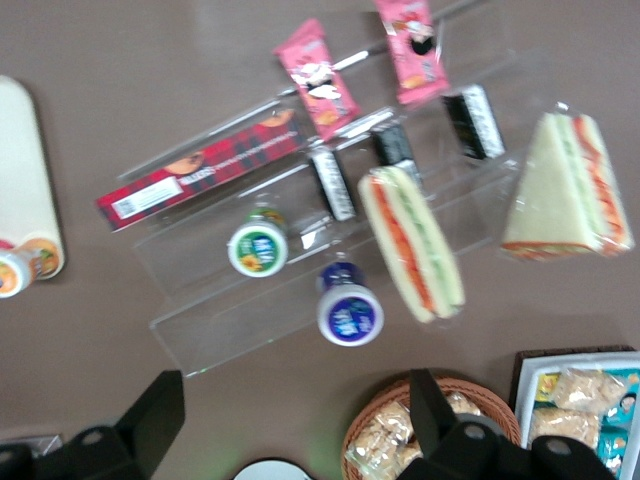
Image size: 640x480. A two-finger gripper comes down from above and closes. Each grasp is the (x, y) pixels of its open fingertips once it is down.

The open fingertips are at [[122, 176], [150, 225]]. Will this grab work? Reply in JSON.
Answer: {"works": false, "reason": "off_balance"}

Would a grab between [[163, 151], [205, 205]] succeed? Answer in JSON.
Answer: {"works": true}

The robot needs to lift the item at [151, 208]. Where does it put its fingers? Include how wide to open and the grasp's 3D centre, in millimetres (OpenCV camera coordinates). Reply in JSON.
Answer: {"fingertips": [[192, 143], [218, 193]], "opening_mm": 62, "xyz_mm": [-135, -81, 438]}

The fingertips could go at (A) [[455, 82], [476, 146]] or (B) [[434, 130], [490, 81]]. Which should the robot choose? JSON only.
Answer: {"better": "B", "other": "finger_hits_object"}

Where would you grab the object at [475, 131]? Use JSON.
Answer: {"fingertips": [[445, 143], [501, 117]]}

